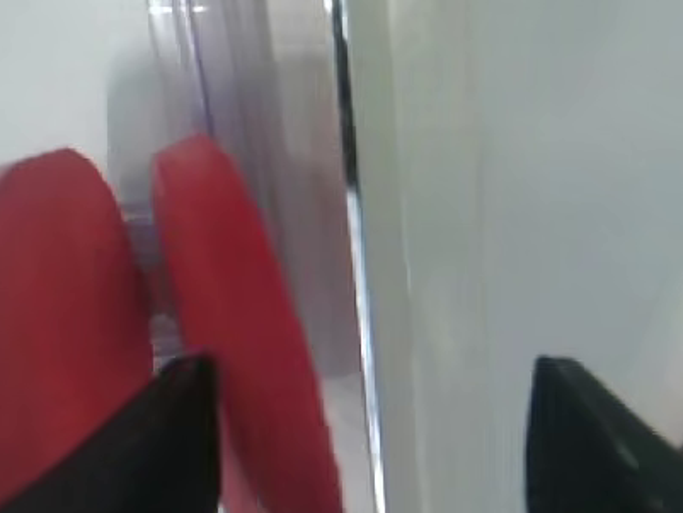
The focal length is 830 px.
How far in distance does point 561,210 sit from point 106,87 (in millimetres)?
96

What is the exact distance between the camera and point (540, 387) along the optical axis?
0.362 ft

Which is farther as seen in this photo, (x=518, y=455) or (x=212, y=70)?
(x=518, y=455)

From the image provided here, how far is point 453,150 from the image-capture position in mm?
169

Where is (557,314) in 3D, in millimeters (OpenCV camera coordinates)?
(48, 13, 186)

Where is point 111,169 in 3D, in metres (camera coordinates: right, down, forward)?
(-0.047, -0.018, 0.171)

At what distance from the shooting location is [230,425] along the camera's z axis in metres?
0.108

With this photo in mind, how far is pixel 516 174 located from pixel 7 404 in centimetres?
10.6

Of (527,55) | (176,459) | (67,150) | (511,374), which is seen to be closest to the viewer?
(176,459)

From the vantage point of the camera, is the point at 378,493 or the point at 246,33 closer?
the point at 246,33

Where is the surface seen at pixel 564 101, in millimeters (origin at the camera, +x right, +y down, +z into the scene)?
(44, -31, 163)

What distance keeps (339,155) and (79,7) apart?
57mm

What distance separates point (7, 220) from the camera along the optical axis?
11.6cm

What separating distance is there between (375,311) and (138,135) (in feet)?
0.207

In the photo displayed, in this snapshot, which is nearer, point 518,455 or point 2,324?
point 2,324

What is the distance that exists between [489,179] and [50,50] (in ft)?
0.296

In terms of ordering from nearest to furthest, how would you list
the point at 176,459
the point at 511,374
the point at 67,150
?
the point at 176,459 < the point at 67,150 < the point at 511,374

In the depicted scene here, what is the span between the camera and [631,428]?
96 millimetres

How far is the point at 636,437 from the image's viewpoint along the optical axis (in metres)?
0.093

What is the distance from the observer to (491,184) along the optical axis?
0.564 ft

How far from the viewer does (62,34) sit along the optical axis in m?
0.159

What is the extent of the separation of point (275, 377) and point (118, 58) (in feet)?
0.286

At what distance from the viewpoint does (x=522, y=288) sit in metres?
0.183
